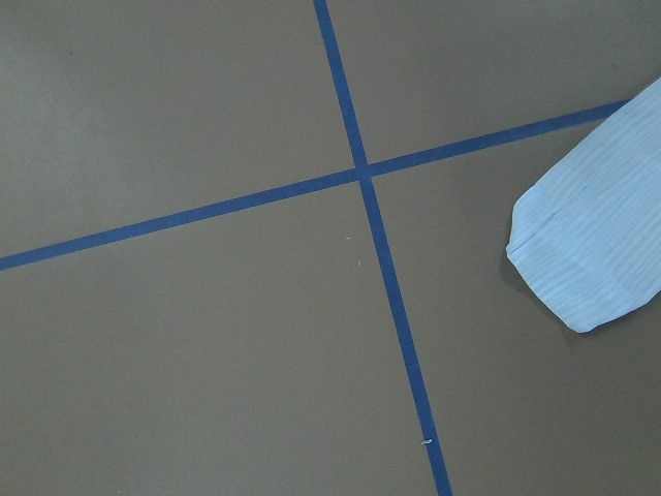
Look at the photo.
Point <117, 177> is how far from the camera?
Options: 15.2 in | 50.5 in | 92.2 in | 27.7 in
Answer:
15.2 in
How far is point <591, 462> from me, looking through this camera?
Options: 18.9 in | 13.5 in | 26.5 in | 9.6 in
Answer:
13.5 in
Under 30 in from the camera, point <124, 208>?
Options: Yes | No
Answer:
Yes
